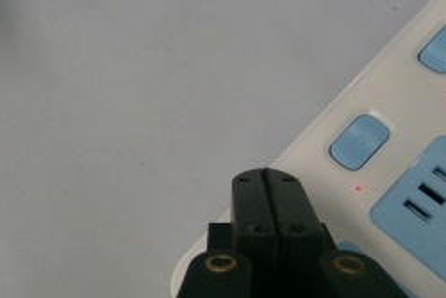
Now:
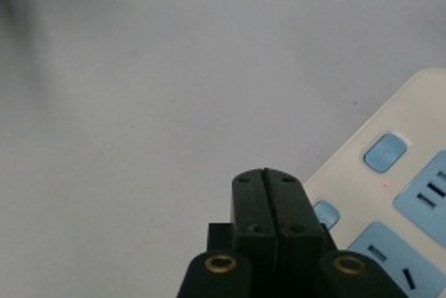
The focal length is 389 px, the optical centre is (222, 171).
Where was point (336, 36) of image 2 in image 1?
out of view
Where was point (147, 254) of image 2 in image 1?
[135, 206]
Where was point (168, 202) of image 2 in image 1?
[160, 143]
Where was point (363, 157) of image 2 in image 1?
[416, 57]
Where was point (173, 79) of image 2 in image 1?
[164, 0]
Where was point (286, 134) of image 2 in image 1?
[306, 53]
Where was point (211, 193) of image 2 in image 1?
[213, 129]
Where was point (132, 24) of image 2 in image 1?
out of view
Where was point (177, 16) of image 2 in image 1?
out of view
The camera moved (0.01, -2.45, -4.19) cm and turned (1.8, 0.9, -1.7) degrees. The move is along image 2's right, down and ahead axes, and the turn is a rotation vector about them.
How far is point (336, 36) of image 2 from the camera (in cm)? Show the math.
In image 1: out of view, so can't triangulate
Estimated depth ≈ 22.6 cm
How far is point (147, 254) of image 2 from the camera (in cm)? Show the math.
In image 1: (135, 206)
Lens distortion: small
Corrected for the turn = (135, 206) rotated by (-1.8, -0.9, 1.7) degrees = (127, 216)
Shift in y = 216 - 254 = -38 px
Pixels from centre = 216 - 171 = 45 px
Depth = (focal length × move down - pixels from centre × move ahead) / shift = (389 × (-2.45) - 45 × (-4.19)) / (-38) = (-953.05 - (-188.55)) / (-38) = -764.5 / (-38) = 20.1 cm
